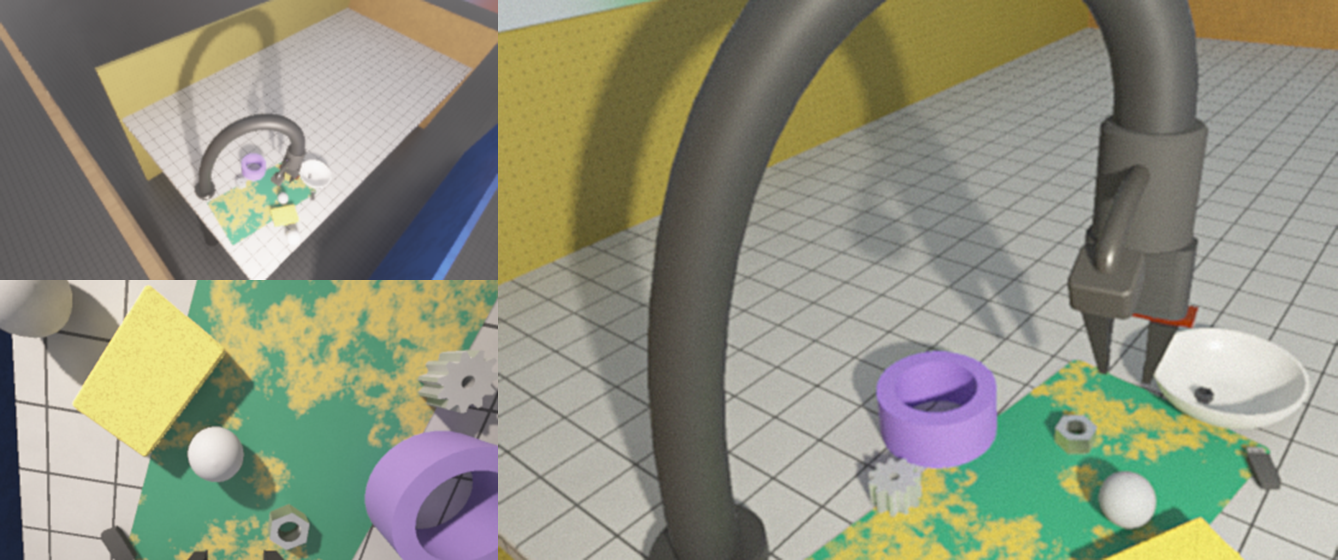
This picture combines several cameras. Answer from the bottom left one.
On the wrist cam picture, the gear is away from where the fingers aim, vertically, by 7.3 cm up.
On the wrist cam picture, the ball at x=215, y=454 is away from where the fingers aim, vertically, by 2.0 cm up.
On the wrist cam picture, the sponge is away from where the fingers aim, vertically, by 7.4 cm up.
When the nut and the plug are compared by distance to the fingertips, the closer is the nut.
Measured from the fingertips, the roll of tape is 23.3 cm away.
From the viewpoint of this photo, the gear is 21.1 cm away.
